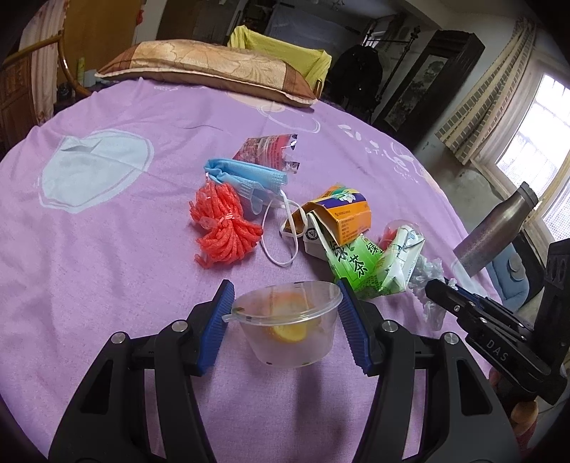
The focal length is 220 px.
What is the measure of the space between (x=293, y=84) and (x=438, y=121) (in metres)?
1.492

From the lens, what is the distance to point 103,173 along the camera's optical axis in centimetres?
16.0

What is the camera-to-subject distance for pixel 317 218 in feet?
0.576

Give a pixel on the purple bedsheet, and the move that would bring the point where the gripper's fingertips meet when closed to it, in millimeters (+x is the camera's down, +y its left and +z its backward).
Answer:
[107,249], offset (-19, 132, 9)

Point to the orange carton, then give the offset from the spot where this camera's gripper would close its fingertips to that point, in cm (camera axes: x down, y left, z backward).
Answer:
(342, 213), offset (-4.7, -4.7, -4.8)

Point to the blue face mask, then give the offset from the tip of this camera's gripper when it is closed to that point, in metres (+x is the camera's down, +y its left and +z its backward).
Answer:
(246, 177), offset (-0.076, 0.033, -0.045)

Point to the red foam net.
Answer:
[224, 227]

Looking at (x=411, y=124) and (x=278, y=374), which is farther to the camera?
(x=411, y=124)

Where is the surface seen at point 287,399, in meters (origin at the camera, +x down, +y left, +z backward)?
(0.107, -0.001, -0.107)

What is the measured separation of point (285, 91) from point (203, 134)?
0.330 m

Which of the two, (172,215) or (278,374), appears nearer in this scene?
(278,374)

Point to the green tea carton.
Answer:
(371, 264)

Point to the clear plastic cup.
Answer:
(289, 328)

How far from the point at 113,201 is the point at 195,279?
0.107 metres

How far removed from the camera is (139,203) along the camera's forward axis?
0.159 metres

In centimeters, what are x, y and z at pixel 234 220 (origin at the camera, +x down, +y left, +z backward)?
(-0.6, 3.7, -15.2)

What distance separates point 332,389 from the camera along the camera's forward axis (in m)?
0.119

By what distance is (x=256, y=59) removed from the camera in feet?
1.438

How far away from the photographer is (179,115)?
28.5 centimetres

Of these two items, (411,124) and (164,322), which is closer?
(164,322)

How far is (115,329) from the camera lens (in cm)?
9.3

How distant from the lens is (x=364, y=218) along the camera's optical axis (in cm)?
21.9

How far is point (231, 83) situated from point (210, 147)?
0.999ft
